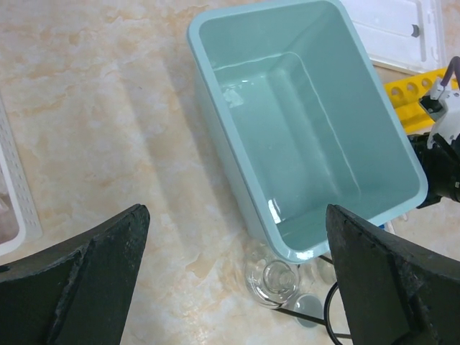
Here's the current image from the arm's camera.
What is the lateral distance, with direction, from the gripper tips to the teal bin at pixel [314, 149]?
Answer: Right by 0.126 m
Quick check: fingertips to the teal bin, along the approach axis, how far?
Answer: 0.271 m
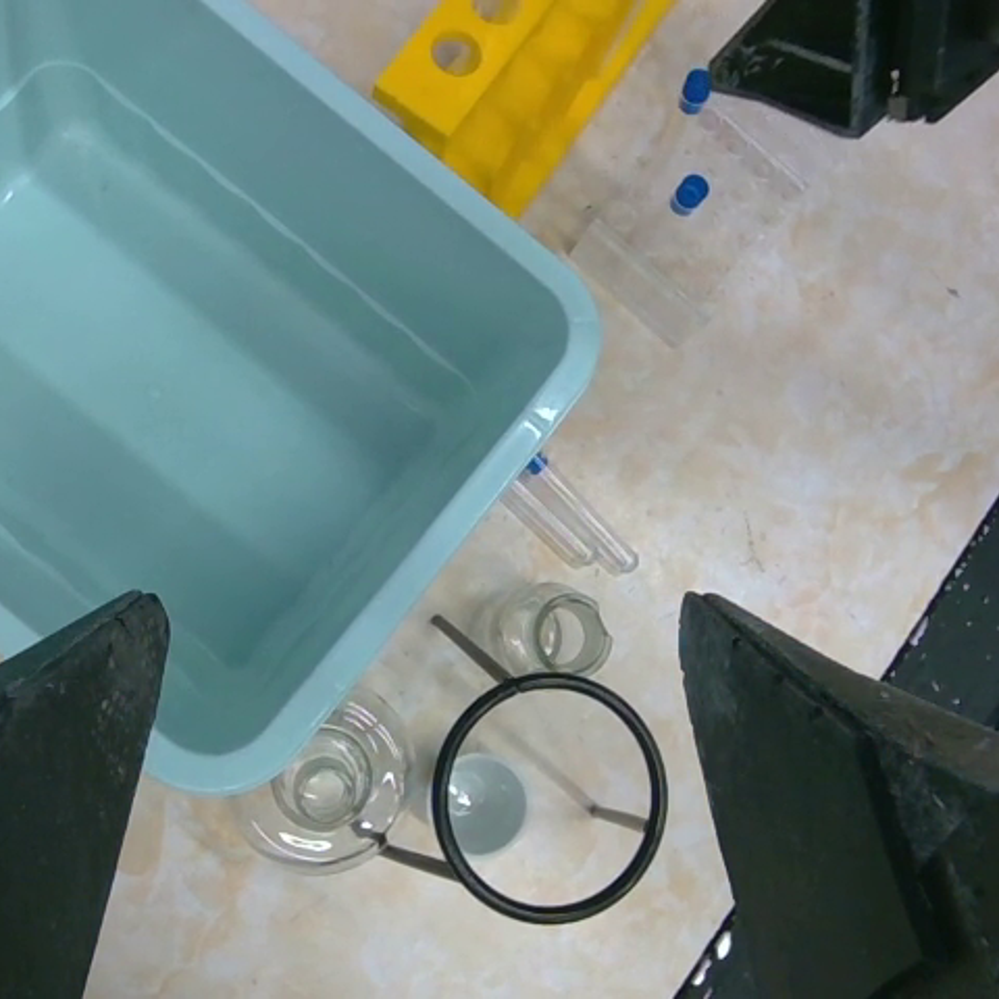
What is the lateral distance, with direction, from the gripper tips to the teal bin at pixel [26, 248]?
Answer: Left by 0.187 m
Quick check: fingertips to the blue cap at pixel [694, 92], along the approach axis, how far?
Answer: 0.321 m
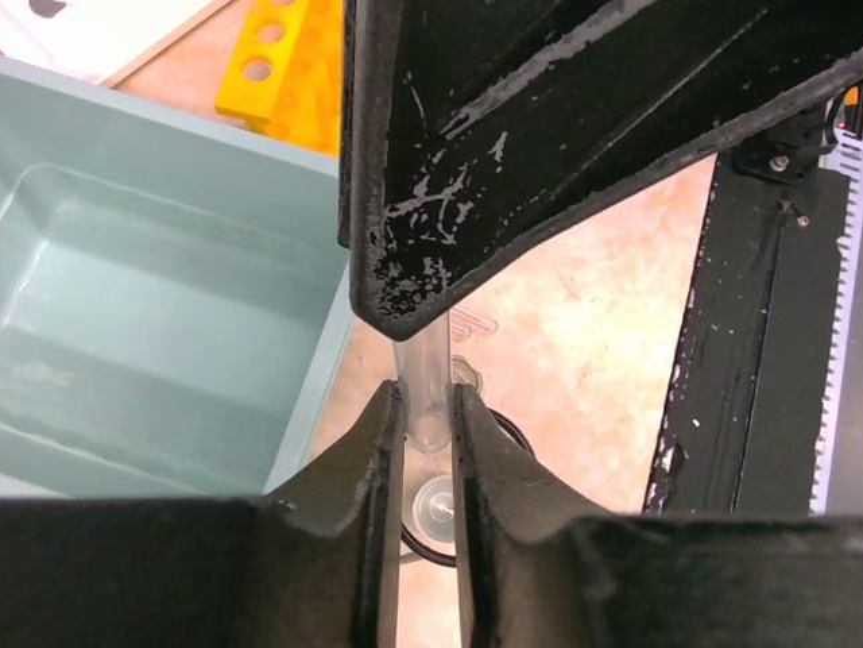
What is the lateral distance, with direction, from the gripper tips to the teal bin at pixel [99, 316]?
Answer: Left by 0.246 m
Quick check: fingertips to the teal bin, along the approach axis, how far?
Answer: 0.200 m
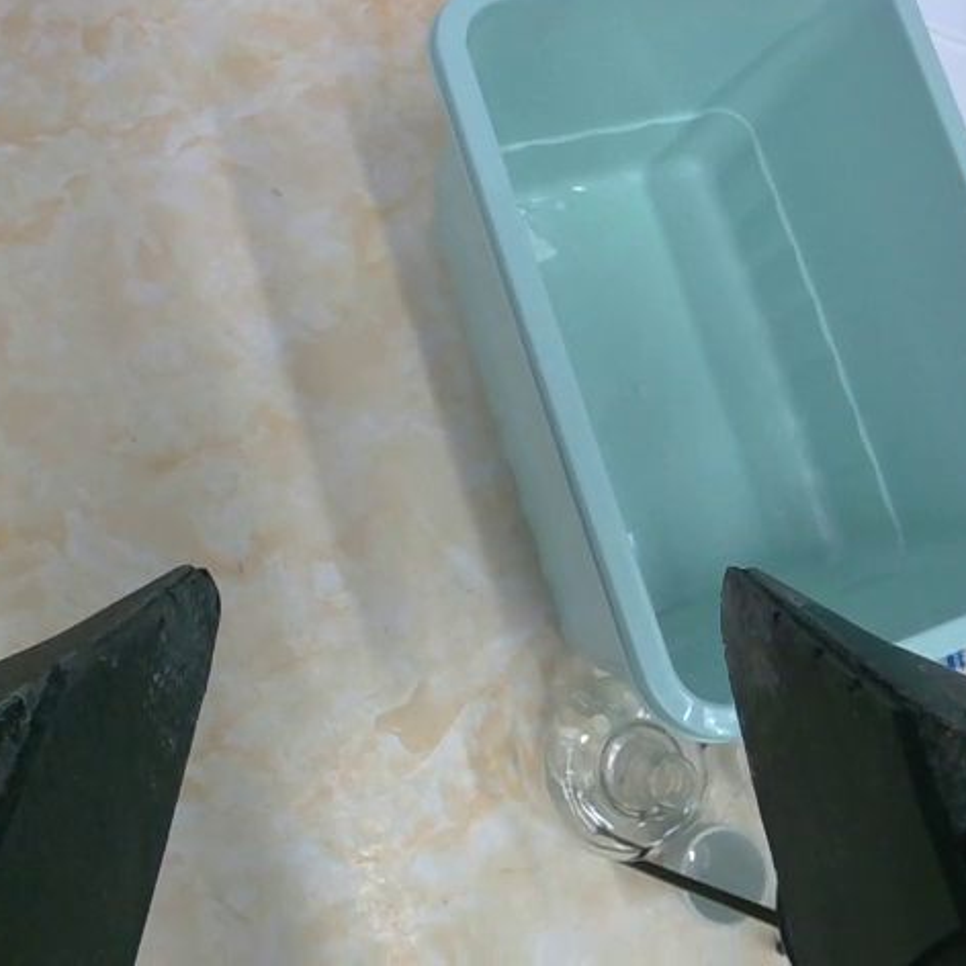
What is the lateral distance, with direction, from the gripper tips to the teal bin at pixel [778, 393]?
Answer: Right by 0.171 m
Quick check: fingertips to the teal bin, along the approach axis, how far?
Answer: 0.265 m
